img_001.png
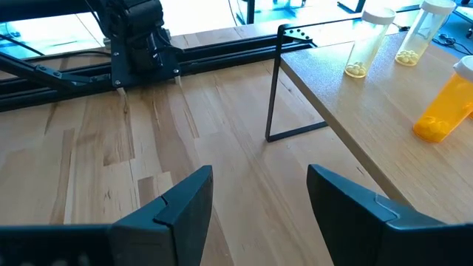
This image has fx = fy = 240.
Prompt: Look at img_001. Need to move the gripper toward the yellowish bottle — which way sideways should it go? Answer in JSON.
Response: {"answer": "right"}

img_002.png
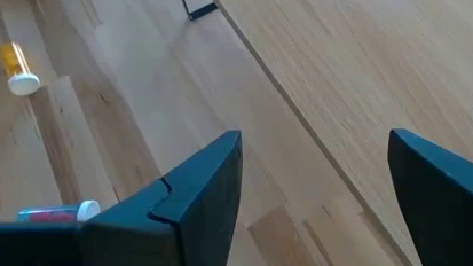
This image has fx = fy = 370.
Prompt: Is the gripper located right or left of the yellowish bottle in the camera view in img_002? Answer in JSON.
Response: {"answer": "right"}

